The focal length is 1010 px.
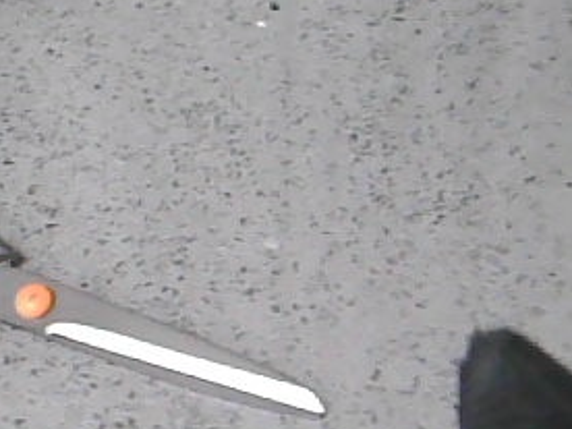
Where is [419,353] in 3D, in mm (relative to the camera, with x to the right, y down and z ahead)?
(33, 34, 259)

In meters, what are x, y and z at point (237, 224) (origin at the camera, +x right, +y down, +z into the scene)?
(-0.014, 0.003, 0.285)

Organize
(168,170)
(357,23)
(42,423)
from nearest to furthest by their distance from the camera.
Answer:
(42,423) → (168,170) → (357,23)

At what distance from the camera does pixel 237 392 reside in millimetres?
256

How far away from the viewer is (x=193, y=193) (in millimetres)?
292

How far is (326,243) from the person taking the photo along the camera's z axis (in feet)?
0.914

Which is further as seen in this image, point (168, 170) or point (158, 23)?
point (158, 23)

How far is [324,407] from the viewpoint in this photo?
254 millimetres

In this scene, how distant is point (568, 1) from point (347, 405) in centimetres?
14.7

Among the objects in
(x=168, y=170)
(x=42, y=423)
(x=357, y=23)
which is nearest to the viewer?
(x=42, y=423)

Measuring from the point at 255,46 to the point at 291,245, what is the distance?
0.075 metres

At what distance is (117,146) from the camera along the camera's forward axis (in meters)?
0.304

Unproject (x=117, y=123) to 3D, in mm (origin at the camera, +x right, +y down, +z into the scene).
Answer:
(-52, -28, 309)

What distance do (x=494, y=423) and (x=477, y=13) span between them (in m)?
0.229

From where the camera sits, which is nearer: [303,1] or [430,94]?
[430,94]

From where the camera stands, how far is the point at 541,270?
268mm

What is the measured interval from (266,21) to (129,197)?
77 mm

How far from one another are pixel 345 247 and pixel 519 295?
46 millimetres

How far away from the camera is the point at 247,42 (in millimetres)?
321

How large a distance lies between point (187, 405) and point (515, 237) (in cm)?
9.6

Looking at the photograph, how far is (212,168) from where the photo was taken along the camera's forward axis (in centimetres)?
29.6

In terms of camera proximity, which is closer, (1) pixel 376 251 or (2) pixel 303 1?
(1) pixel 376 251

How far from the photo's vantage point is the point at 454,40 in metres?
0.313
